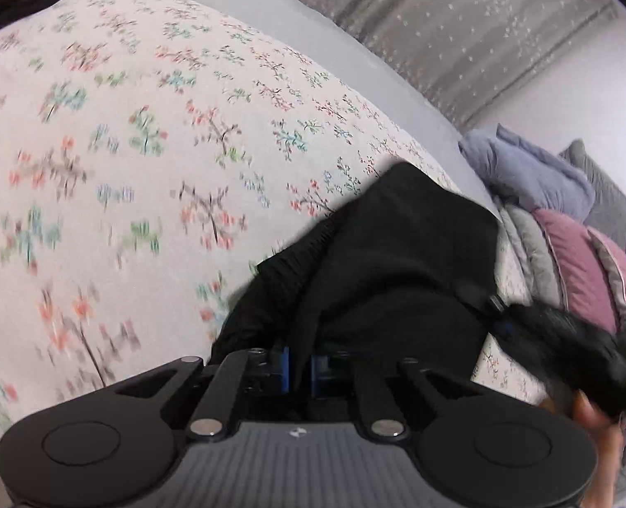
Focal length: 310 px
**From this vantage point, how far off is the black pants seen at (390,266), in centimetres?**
20.1 centimetres.

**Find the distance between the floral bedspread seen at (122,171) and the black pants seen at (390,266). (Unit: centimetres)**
18.6 centimetres.

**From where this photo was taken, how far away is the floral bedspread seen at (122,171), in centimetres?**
16.1 centimetres.

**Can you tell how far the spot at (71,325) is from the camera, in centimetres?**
10.7 centimetres.

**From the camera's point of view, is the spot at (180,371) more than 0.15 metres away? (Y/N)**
N.

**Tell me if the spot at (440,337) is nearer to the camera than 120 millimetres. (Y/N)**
N.

